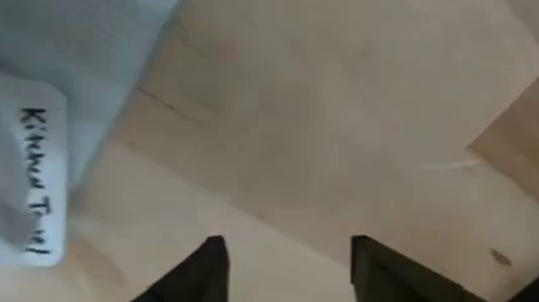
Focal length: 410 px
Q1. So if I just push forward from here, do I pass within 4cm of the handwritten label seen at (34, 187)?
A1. no

